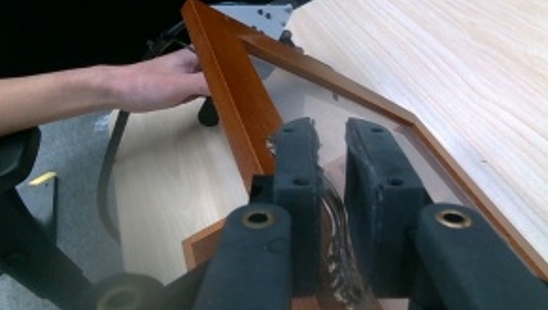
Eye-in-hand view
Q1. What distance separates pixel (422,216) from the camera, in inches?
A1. 2.8

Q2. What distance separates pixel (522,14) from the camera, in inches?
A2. 15.9

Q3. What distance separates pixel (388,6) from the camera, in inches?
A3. 19.0

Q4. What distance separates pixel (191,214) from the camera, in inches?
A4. 15.9

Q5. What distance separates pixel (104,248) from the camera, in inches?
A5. 52.6

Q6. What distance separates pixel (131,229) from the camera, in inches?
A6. 16.6

